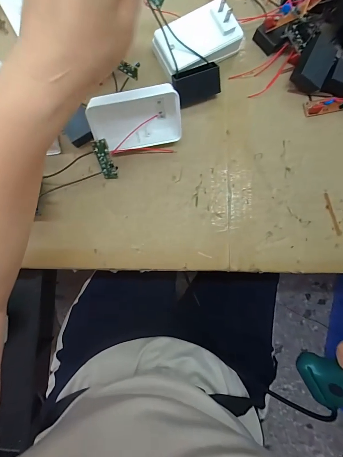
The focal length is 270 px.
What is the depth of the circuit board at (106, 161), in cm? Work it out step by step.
Edge pixels: (98, 140), (113, 179)
Actual size ≈ 4.5 cm
Apparent size = √((113 - 98)² + (179 - 140)²) = 42 px
Distance = focal length × actual size / apparent size = 270 × 4.5 / 42 = 28.9 cm
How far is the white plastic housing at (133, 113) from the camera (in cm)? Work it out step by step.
Edge pixels: (89, 127), (180, 110)
Actual size ≈ 9.7 cm
Apparent size = √((180 - 89)² + (127 - 110)²) = 93 px
Distance = focal length × actual size / apparent size = 270 × 9.7 / 93 = 28.2 cm
